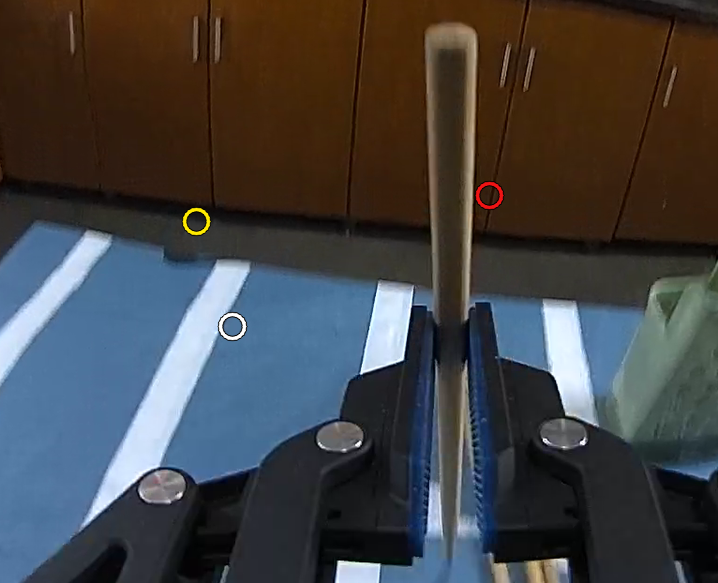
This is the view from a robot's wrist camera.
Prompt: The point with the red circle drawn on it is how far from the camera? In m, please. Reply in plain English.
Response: In camera coordinates, the point with the red circle drawn on it has a depth of 1.52 metres.

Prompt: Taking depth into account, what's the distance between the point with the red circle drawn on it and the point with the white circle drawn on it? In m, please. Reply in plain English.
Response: The vector from the point with the red circle drawn on it to the point with the white circle drawn on it has a length of 1.22 metres.

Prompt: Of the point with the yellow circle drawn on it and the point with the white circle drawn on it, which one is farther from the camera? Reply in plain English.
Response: Of the pair the point with the white circle drawn on it and the point with the yellow circle drawn on it, the one farther out is the point with the yellow circle drawn on it.

